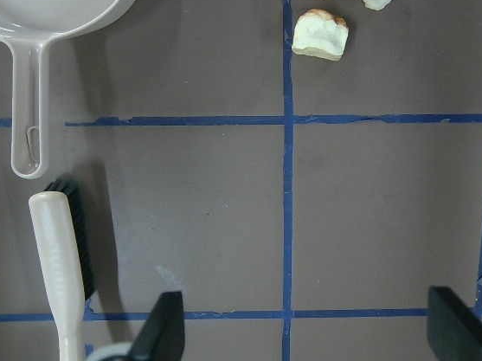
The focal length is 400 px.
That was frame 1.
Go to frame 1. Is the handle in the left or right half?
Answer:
left
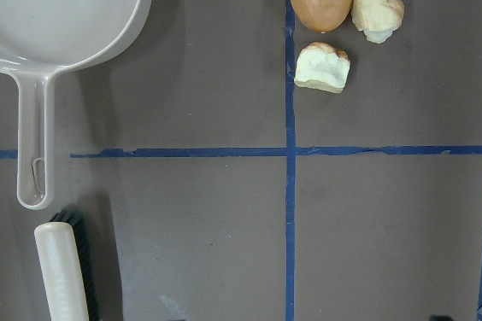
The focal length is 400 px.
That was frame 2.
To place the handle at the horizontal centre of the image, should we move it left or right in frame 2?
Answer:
right
